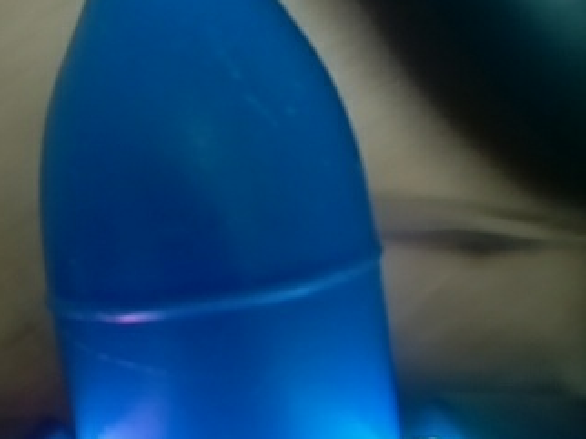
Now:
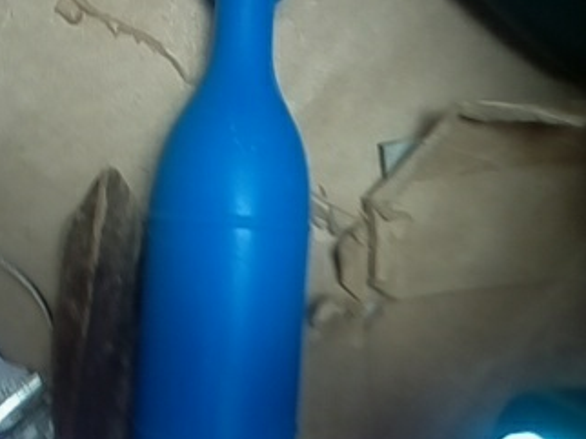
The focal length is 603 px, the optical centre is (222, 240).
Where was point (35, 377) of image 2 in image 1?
out of view
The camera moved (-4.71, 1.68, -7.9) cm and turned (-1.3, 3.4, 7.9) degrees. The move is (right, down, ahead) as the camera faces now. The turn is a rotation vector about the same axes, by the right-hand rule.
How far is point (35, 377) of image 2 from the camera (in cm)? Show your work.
In image 1: out of view, so can't triangulate
Depth ≈ 13.5 cm
